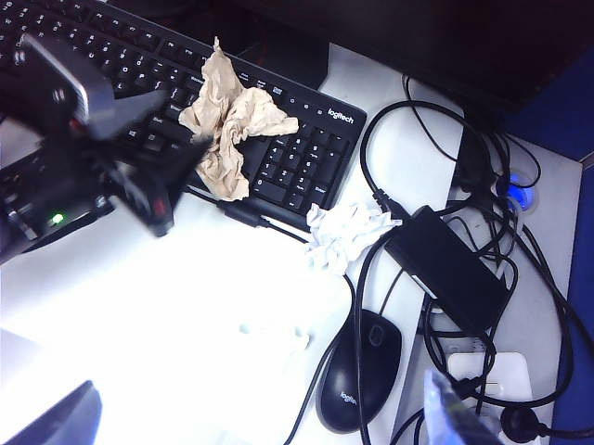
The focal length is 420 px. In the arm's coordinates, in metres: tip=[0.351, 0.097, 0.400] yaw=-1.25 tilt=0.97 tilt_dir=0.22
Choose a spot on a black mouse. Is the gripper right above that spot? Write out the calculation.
Black mouse: pixel (361, 370)
Spot straight below the gripper: (245, 400)
Error right in the picture ≈ 0.096 m
Error up in the picture ≈ 0.025 m
Picture right, in the arm's axes = (cos(yaw), sin(yaw)) = (cos(-1.25), sin(-1.25)) = (0.315, -0.949)
Picture up, in the arm's axes = (-sin(yaw), cos(yaw)) = (0.949, 0.315)
Move = error right · picture right + error up · picture up = 0.096 · (0.315, -0.949) + 0.025 · (0.949, 0.315) = (0.054, -0.083) m
New position = tip + move = (0.351, 0.097) + (0.054, -0.083) = (0.405, 0.014) m
Distance to move = √(0.054² + (-0.083)²) = 0.099 m
Lined up (within 0.02 m)? 0.099 ≥ 0.02, so no
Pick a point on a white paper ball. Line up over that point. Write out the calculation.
White paper ball: pixel (345, 233)
Spot straight below the gripper: (245, 400)
Error right in the picture ≈ 0.084 m
Error up in the picture ≈ 0.150 m
Picture right, in the arm's axes = (cos(yaw), sin(yaw)) = (cos(-1.25), sin(-1.25)) = (0.315, -0.949)
Picture up, in the arm's axes = (-sin(yaw), cos(yaw)) = (0.949, 0.315)
Move = error right · picture right + error up · picture up = 0.084 · (0.315, -0.949) + 0.150 · (0.949, 0.315) = (0.169, -0.032) m
New position = tip + move = (0.351, 0.097) + (0.169, -0.032) = (0.520, 0.065) m
Distance to move = √(0.169² + (-0.032)²) = 0.172 m
Lined up before moving (within 0.02 m)? 0.172 ≥ 0.02, so no
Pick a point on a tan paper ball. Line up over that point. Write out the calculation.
Tan paper ball: pixel (230, 121)
Spot straight below the gripper: (245, 400)
Error right in the picture ≈ -0.034 m
Error up in the picture ≈ 0.244 m
Picture right, in the arm's axes = (cos(yaw), sin(yaw)) = (cos(-1.25), sin(-1.25)) = (0.315, -0.949)
Picture up, in the arm's axes = (-sin(yaw), cos(yaw)) = (0.949, 0.315)
Move = error right · picture right + error up · picture up = -0.034 · (0.315, -0.949) + 0.244 · (0.949, 0.315) = (0.221, 0.109) m
New position = tip + move = (0.351, 0.097) + (0.221, 0.109) = (0.572, 0.206) m
Distance to move = √(0.221² + 0.109²) = 0.246 m
Lined up before moving (within 0.02 m)? 0.246 ≥ 0.02, so no
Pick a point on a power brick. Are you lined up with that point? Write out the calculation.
Power brick: pixel (447, 269)
Spot straight below the gripper: (245, 400)
Error right in the picture ≈ 0.193 m
Error up in the picture ≈ 0.127 m
Picture right, in the arm's axes = (cos(yaw), sin(yaw)) = (cos(-1.25), sin(-1.25)) = (0.315, -0.949)
Picture up, in the arm's axes = (-sin(yaw), cos(yaw)) = (0.949, 0.315)
Move = error right · picture right + error up · picture up = 0.193 · (0.315, -0.949) + 0.127 · (0.949, 0.315) = (0.181, -0.143) m
New position = tip + move = (0.351, 0.097) + (0.181, -0.143) = (0.532, -0.046) m
Distance to move = √(0.181² + (-0.143)²) = 0.231 m
Lined up (within 0.02 m)? 0.231 ≥ 0.02, so no
